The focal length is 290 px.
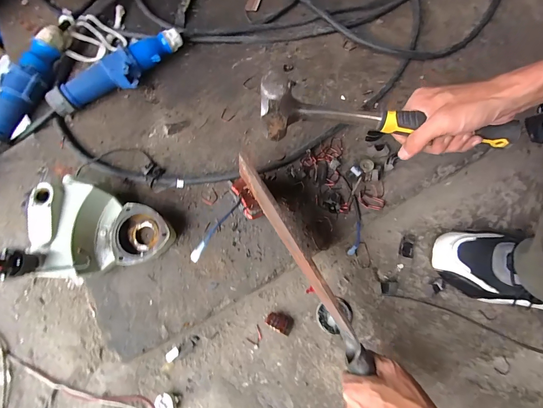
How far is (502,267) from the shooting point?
40.1cm

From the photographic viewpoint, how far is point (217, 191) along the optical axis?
460mm

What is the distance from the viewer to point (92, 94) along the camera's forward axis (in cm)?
50.0

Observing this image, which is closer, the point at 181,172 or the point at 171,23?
the point at 181,172

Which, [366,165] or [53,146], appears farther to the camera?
[53,146]

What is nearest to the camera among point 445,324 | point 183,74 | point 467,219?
point 445,324

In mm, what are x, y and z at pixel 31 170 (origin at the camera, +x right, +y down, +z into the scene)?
(-447, -62, 548)

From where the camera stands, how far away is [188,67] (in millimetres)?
544

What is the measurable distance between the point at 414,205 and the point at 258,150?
0.910 feet

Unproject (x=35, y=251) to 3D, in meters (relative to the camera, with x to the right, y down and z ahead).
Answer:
(-0.308, 0.062, 0.385)

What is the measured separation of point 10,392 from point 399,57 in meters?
0.812

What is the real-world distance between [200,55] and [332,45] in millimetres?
250

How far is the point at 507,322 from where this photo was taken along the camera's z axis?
0.435 m

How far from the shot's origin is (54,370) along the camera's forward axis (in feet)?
1.396

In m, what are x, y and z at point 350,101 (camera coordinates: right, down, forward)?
(0.138, -0.178, 0.512)

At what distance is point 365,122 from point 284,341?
32.2 centimetres

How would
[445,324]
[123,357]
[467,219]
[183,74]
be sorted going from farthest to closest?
[183,74] > [467,219] > [445,324] > [123,357]

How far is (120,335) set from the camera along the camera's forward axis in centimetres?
39.2

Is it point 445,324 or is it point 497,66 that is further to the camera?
point 497,66

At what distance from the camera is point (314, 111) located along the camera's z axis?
1.151 feet

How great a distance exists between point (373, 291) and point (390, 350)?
0.084 meters

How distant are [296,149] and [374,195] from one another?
14.1 cm

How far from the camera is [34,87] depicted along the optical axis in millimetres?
495
